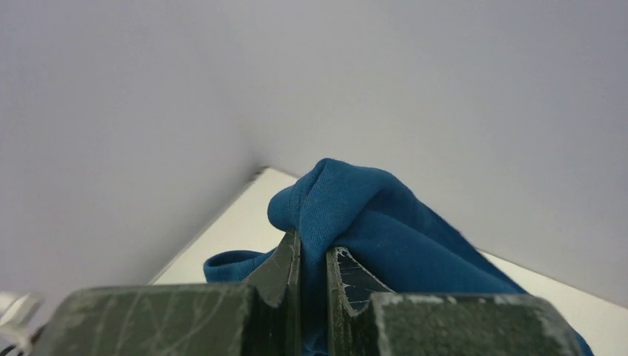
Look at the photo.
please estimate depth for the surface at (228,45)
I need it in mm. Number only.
661
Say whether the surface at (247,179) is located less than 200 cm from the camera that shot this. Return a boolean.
true
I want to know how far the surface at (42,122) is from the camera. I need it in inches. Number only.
23.1
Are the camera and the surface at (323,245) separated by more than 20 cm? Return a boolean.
false
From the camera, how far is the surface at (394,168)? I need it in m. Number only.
0.607
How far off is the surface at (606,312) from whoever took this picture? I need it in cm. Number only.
49.4
